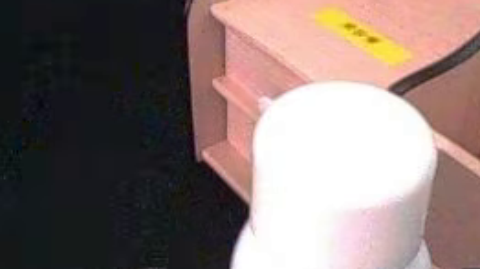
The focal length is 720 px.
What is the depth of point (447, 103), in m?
0.26
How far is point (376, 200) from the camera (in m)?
0.13
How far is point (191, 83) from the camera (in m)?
0.33
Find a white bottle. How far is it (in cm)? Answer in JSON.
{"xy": [332, 268], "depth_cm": 13.4}
